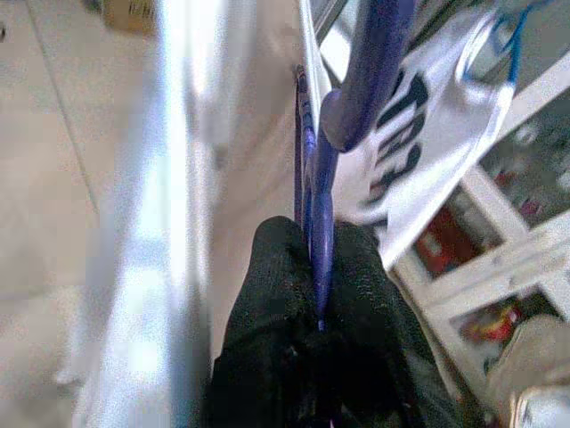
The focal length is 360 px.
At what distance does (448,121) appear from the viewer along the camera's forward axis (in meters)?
0.44

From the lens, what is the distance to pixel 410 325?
62 millimetres

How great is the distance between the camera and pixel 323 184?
0.08 metres

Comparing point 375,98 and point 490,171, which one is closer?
point 375,98

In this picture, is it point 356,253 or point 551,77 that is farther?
point 551,77

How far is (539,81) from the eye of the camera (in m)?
0.83

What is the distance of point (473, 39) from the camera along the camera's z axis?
46.1 centimetres

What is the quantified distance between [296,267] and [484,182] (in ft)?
3.38

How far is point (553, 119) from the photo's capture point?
2.819 ft

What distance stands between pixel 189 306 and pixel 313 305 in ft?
0.08

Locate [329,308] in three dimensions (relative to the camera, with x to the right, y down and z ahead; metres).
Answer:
(0.008, 0.018, 0.065)

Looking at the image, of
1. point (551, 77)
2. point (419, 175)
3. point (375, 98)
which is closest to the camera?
point (375, 98)

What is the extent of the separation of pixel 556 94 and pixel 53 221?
47.02 inches

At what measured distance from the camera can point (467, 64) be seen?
0.45m

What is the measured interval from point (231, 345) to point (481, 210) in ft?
3.55

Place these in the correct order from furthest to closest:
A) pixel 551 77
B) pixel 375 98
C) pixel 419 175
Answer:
pixel 551 77, pixel 419 175, pixel 375 98

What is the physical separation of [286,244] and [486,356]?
1.23 m

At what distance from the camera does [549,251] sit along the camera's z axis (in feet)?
2.85

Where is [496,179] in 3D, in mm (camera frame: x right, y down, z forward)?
(581, -78, 979)

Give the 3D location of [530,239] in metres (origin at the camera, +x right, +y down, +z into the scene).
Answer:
(0.616, 0.078, 0.894)

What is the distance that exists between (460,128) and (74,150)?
2.960ft

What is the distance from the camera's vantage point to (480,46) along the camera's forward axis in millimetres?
451
